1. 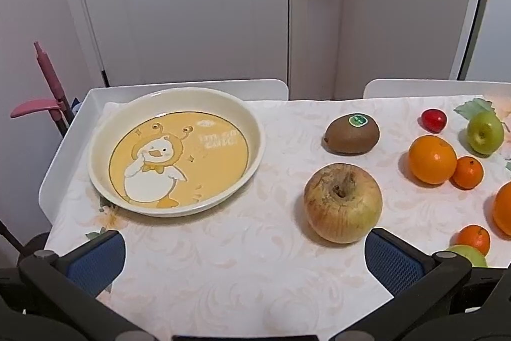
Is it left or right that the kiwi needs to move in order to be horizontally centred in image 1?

left

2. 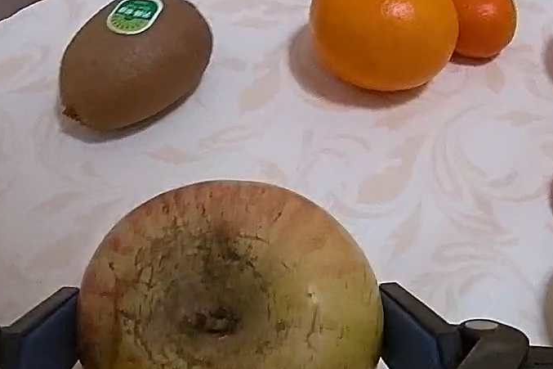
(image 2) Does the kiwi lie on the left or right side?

left

